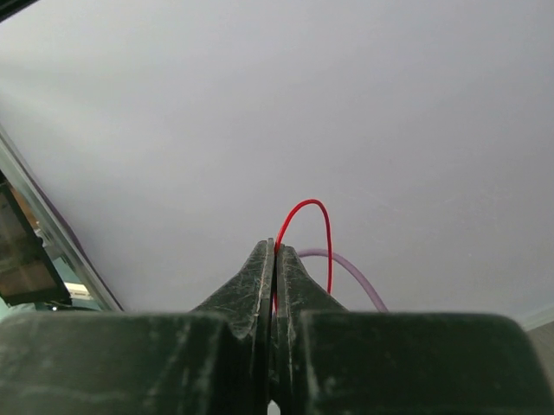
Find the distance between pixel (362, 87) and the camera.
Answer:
It's roughly 66.1 cm from the lens.
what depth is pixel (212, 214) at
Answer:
73.5 cm.
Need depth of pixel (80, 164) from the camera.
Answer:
About 70.5 cm from the camera.
